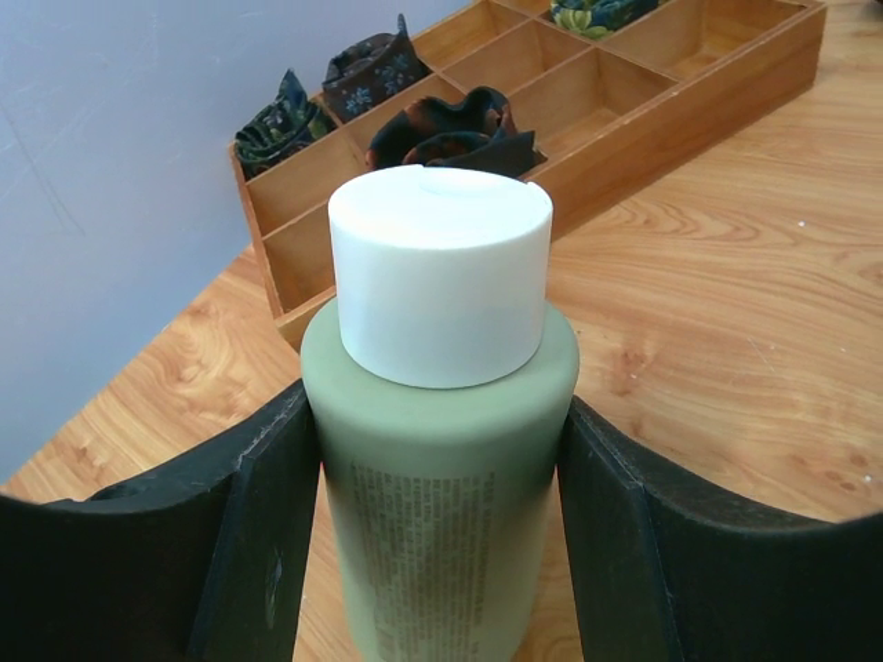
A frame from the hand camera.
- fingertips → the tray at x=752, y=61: 27.9 cm.
